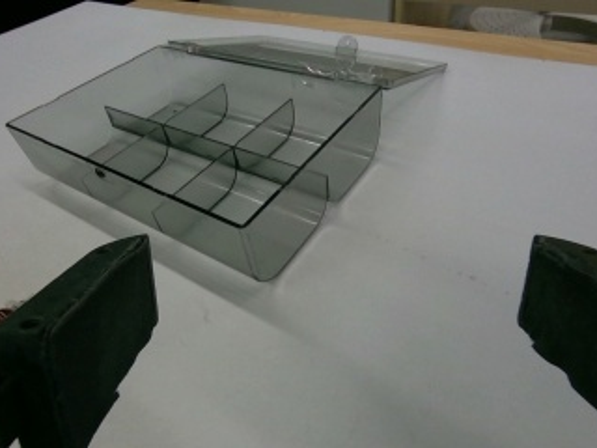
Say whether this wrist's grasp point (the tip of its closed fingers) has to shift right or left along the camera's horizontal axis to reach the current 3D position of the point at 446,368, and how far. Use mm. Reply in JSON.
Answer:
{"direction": "right", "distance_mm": 47}

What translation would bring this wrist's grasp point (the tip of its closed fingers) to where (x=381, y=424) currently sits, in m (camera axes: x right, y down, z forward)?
(0.020, 0.061, 0.027)

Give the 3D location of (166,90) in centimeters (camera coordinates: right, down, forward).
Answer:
(-10.3, -10.5, 31.7)

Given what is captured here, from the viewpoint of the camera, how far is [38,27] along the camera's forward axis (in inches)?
20.54

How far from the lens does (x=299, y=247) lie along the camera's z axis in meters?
0.201

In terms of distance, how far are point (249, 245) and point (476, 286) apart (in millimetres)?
100

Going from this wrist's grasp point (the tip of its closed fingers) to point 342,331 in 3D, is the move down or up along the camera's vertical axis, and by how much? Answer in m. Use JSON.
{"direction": "down", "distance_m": 0.036}

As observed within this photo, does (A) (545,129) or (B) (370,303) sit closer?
(B) (370,303)

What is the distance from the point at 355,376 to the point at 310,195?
82mm

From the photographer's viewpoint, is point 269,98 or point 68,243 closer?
point 68,243

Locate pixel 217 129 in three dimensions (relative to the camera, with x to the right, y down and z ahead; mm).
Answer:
(-58, -67, 288)

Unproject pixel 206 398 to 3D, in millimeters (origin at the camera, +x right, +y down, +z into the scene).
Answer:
(-35, 66, 152)

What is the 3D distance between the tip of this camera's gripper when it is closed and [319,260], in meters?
0.084

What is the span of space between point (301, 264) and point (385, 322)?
49 millimetres

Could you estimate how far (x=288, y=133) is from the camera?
0.882ft

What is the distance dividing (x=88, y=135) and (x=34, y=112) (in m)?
0.038

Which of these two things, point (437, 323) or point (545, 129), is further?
point (545, 129)

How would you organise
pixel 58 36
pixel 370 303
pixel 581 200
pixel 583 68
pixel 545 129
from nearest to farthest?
1. pixel 370 303
2. pixel 581 200
3. pixel 545 129
4. pixel 583 68
5. pixel 58 36

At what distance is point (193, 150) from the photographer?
0.255 meters

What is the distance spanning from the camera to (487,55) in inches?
13.38

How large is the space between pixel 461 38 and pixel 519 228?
0.284 metres

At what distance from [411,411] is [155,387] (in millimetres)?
97

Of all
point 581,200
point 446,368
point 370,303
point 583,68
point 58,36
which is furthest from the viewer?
point 58,36

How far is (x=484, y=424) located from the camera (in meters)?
0.136

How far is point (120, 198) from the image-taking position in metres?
0.209

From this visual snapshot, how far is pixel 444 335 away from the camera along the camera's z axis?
0.529ft

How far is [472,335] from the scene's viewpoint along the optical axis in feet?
0.526
